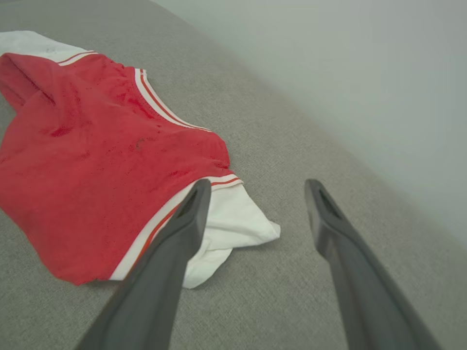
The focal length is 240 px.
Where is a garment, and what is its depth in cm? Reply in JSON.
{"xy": [91, 166], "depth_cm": 20.0}
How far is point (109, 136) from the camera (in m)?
0.219
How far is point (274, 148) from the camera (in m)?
0.335
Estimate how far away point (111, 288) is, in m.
0.192
